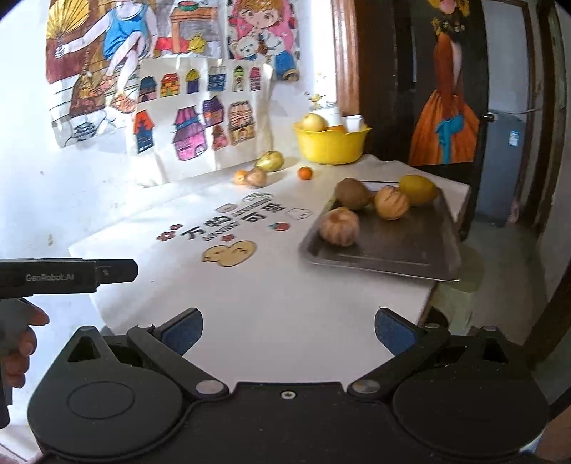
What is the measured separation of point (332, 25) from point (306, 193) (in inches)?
22.26

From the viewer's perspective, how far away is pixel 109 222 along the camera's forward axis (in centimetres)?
42.5

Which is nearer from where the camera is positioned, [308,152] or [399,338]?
[399,338]

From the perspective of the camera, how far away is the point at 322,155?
64.0 cm

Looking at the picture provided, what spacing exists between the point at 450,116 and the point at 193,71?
1.089 m

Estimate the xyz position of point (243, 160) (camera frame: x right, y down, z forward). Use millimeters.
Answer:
(-110, -208, 617)

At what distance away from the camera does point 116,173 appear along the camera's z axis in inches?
16.07

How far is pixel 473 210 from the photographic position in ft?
4.560

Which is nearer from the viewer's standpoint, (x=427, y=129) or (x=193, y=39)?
(x=193, y=39)

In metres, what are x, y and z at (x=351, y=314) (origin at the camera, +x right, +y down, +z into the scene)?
(0.059, 0.063, 0.241)

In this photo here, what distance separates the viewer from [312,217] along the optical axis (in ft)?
1.377

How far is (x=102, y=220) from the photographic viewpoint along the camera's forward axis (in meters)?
0.412

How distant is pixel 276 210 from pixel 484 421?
432mm

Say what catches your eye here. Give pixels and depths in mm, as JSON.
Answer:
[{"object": "yellow bowl", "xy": [330, 145], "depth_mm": 611}, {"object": "metal tray", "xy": [410, 253], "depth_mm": 312}, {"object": "green-yellow pear", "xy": [270, 161], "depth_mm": 621}, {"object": "yellow duck", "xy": [230, 252], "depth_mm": 341}, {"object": "counter", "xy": [286, 296], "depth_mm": 267}, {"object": "yellow lemon", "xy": [418, 190], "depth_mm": 395}]

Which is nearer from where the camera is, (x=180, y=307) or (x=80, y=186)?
(x=180, y=307)

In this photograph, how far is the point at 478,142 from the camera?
3.648 feet

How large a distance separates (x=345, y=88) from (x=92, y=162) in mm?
676

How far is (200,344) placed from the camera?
8.52 inches
